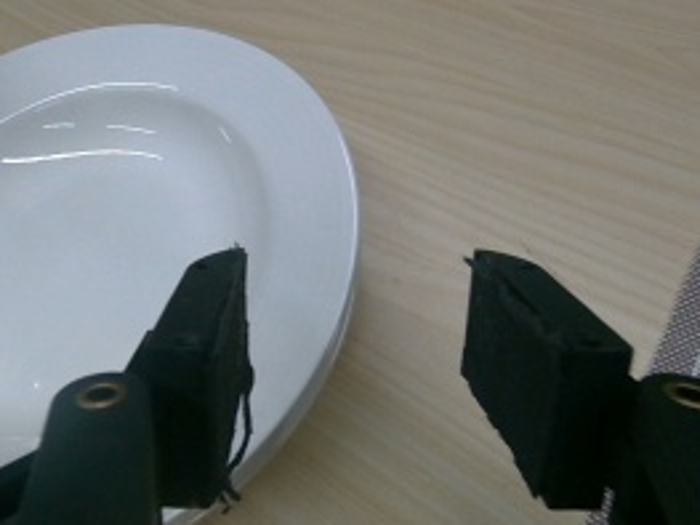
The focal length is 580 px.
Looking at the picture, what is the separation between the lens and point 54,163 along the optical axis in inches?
9.70

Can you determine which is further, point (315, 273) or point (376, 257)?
point (376, 257)

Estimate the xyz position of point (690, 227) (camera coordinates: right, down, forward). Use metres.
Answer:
(0.131, -0.014, 0.232)

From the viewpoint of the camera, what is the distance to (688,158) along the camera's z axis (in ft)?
0.82

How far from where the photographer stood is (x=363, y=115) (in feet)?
0.91

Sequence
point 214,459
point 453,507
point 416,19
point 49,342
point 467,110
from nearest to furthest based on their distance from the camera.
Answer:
point 214,459 < point 453,507 < point 49,342 < point 467,110 < point 416,19

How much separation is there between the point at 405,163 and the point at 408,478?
0.436ft

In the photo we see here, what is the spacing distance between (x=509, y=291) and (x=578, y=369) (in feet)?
0.06

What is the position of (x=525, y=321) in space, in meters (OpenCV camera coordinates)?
(0.023, 0.008, 0.079)

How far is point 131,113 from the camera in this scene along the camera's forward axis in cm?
24.4

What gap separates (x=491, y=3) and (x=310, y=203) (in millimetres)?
182

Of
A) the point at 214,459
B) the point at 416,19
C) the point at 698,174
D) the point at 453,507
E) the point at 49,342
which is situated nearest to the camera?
the point at 214,459

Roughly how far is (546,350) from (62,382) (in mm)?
191

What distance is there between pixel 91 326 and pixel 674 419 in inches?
8.08

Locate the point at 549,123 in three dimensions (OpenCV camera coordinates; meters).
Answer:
(0.089, -0.062, 0.264)

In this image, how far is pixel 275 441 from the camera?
0.16 meters

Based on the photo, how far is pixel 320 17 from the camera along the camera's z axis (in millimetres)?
317

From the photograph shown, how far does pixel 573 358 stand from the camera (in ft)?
0.23

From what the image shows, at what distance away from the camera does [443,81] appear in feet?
0.93

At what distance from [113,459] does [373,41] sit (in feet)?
0.93

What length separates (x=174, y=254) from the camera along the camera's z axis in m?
0.23

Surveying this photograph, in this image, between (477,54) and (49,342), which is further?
(477,54)

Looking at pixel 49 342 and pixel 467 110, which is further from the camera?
pixel 467 110
